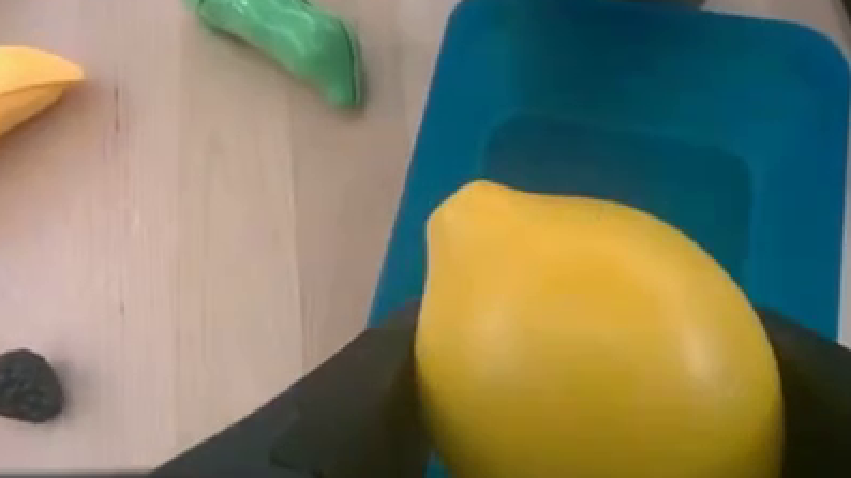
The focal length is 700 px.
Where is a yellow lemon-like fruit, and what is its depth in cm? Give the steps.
Location: (601, 374)
Edges: (418, 378), (781, 414)
Apparent size = √((781 − 418)² + (414 − 378)²) = 365 px
True size ≈ 4.3 cm
Distance = focal length × true size ÷ apparent size = 700 × 4.3 ÷ 365 = 8.2 cm
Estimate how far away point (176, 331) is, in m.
0.27
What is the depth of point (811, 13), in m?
0.31
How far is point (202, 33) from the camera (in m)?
0.31
